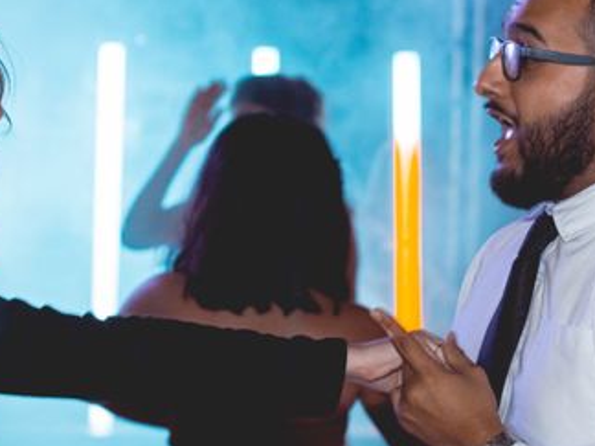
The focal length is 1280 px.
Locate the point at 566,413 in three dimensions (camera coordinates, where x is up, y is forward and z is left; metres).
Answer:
(-0.23, 1.56, -0.32)

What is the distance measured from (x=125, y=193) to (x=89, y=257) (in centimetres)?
30

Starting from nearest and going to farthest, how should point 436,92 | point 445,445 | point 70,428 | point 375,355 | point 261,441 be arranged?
1. point 445,445
2. point 375,355
3. point 261,441
4. point 70,428
5. point 436,92

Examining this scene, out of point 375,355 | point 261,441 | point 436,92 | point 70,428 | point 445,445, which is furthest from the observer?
point 436,92

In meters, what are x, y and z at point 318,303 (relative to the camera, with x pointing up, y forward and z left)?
(-0.17, 2.69, -0.04)

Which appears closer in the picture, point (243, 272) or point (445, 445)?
point (445, 445)

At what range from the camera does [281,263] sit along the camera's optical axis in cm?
268

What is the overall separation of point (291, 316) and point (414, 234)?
19.5 inches

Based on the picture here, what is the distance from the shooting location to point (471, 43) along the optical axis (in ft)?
18.3

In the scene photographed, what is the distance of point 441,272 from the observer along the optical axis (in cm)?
579

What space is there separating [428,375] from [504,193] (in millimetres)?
361

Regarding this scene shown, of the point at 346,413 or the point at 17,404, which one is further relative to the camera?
the point at 17,404

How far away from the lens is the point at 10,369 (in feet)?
5.53

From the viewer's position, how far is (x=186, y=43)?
16.8 feet

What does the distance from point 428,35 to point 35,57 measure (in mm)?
1696

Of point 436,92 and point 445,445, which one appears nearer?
point 445,445

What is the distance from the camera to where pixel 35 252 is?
4.91 meters

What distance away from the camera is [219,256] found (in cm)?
267

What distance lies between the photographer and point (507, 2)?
18.0 ft

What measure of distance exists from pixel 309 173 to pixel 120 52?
5.89 ft

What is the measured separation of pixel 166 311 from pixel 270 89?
156 cm

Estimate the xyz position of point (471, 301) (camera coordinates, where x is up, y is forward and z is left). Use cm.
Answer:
(-12, 196, -26)

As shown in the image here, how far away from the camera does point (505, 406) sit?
1.71 metres
